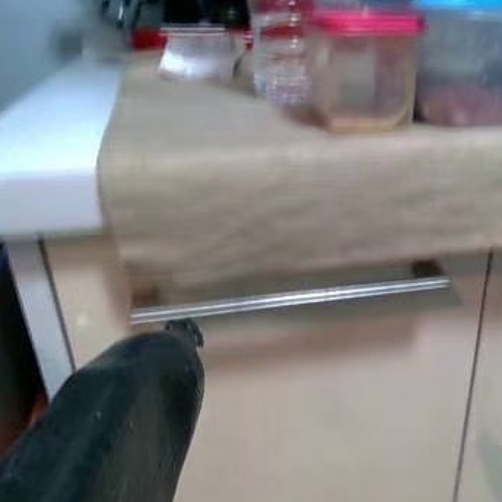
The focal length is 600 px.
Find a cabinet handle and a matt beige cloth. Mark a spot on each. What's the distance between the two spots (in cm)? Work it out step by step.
Cabinet handle: pixel (428, 275), depth ~ 40.1 cm
Matt beige cloth: pixel (224, 190), depth ~ 32.2 cm
Gap in the image plane ~ 13.0 cm
Depth gap = 40.1 - 32.2 = 7.9 cm
Distance = sqrt(gap in the image plane**2 + depth gap**2) = sqrt(13.0**2 + 7.9**2) = 15.2 cm
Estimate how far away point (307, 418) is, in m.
0.439
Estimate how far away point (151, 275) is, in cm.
33.2
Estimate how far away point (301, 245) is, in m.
0.342
